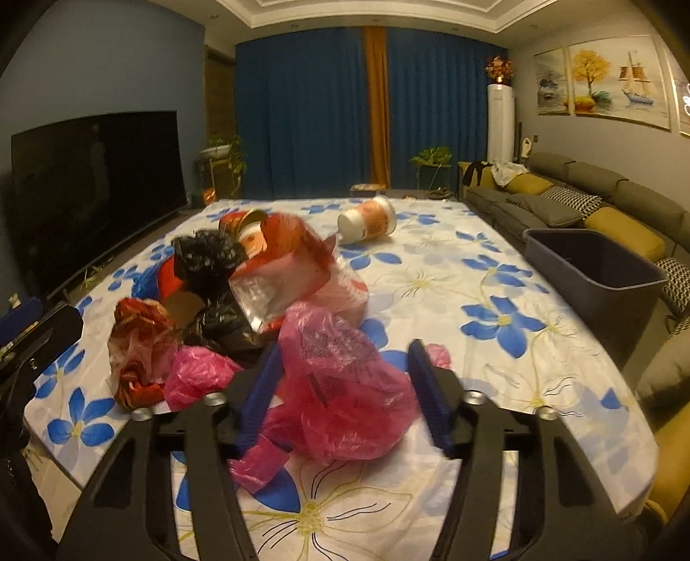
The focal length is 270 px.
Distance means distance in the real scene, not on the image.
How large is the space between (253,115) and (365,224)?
3389mm

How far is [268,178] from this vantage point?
10.690 ft

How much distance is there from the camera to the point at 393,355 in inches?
8.72

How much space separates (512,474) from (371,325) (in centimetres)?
18.8

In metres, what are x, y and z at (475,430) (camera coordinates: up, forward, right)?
(-0.041, 0.059, 0.036)

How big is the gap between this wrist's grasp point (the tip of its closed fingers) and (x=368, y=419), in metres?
0.039

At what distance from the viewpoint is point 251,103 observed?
2.743 metres

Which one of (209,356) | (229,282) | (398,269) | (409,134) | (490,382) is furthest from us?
(409,134)

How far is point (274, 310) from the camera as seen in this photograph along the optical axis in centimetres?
20.7

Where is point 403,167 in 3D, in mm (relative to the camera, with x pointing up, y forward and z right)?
(1453, 3094, 774)

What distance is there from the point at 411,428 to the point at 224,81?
12.298 feet

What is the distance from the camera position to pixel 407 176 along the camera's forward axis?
314.9cm

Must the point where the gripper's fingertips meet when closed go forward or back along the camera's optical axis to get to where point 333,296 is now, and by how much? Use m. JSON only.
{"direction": "forward", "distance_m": 0.081}

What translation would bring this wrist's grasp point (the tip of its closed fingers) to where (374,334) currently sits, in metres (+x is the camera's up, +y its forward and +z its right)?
(-0.012, 0.118, 0.029)

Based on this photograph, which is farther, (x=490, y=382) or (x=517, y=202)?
(x=517, y=202)

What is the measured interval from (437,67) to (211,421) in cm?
374.7

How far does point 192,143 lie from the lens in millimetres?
2013

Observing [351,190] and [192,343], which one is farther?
[351,190]

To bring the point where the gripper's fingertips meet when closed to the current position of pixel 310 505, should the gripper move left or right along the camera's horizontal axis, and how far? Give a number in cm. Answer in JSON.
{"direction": "left", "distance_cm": 1.9}

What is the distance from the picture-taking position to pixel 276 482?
12.6 centimetres

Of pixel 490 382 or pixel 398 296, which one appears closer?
pixel 490 382

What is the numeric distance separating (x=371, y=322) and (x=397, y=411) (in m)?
0.134

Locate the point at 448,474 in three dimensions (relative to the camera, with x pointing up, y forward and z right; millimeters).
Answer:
(-118, 124, 65)

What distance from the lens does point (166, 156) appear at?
4.946 feet

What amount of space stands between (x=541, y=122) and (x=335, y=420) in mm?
3431

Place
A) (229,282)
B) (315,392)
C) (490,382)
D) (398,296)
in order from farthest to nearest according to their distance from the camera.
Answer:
(398,296) → (229,282) → (490,382) → (315,392)

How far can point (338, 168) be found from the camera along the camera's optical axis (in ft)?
10.365
